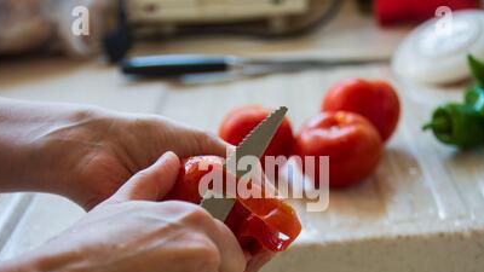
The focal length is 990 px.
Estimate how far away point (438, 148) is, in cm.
81.5
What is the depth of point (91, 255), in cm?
55.8
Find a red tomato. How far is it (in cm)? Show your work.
Pixel: (246, 212)
Edges: (179, 171), (293, 241)
Size in the image = sqrt((293 - 179)^2 + (241 - 171)^2) = 134 px
Real size: about 8.6 cm
Distance = focal length * real size / size in the image = 990 * 8.6 / 134 = 63.5 cm
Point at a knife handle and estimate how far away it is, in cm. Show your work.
Pixel: (173, 65)
Edges: (121, 67), (229, 63)
Size in the image = sqrt((229 - 121)^2 + (67 - 63)^2) = 108 px
Real size: about 10.5 cm
Distance = focal length * real size / size in the image = 990 * 10.5 / 108 = 96.2 cm
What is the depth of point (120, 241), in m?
0.562
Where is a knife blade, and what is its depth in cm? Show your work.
Pixel: (241, 151)
Edges: (209, 213), (281, 106)
Size in the image = sqrt((281 - 209)^2 + (213 - 106)^2) = 129 px
Real size: about 8.2 cm
Distance = focal length * real size / size in the image = 990 * 8.2 / 129 = 62.9 cm
